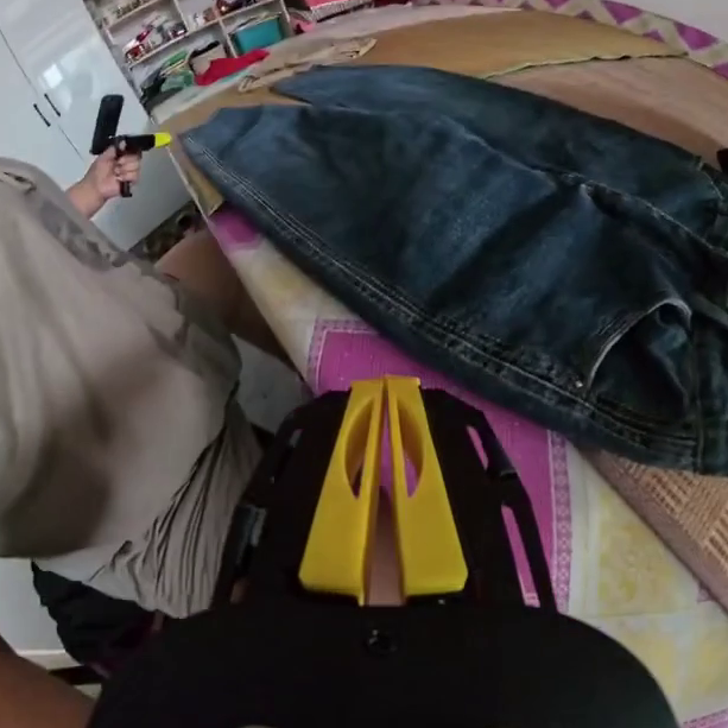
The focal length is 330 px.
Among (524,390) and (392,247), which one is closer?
(524,390)

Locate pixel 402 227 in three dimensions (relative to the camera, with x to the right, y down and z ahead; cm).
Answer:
(4.2, -15.9, 37.8)

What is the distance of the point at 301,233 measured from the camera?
448 mm

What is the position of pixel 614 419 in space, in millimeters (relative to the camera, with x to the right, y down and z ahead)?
(196, 42, 219)

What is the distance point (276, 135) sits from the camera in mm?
597

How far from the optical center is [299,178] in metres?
0.51

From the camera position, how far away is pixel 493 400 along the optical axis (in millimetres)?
276

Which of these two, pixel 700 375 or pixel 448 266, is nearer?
pixel 700 375

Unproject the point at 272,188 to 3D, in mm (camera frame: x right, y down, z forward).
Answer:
(-156, -292, 519)

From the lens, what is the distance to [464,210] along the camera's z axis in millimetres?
360

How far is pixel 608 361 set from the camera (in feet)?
0.78

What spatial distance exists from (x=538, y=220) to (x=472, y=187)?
3.91 inches

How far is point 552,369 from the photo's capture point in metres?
0.25

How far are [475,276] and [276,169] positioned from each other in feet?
1.44

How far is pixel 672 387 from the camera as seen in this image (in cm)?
20.0

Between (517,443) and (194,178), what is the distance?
846 millimetres

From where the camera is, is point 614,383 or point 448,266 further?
point 448,266

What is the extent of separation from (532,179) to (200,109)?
134.9 cm

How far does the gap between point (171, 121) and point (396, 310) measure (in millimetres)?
1514

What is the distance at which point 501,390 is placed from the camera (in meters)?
0.27

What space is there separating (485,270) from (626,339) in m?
0.15
